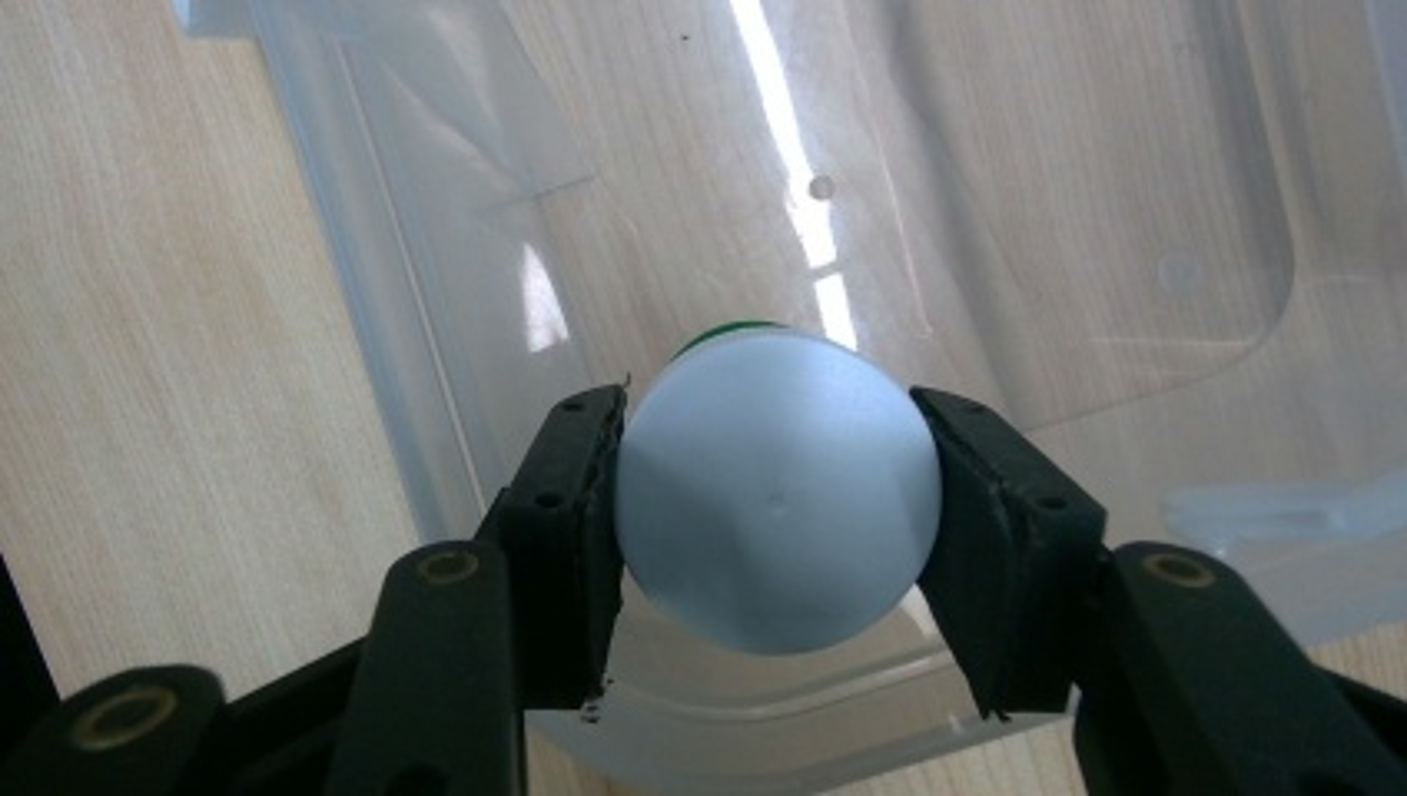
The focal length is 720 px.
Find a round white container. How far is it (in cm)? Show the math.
Position in the image: (771, 489)
Opposite edges: (630, 419), (924, 566)
Apparent span = √((924 - 630)² + (566 - 419)²) = 329 px
True span ≈ 3.9 cm
Distance = focal length × true span / apparent span = 720 × 3.9 / 329 = 8.5 cm
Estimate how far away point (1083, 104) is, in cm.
17.4
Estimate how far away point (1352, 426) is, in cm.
18.1
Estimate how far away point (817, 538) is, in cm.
8.5
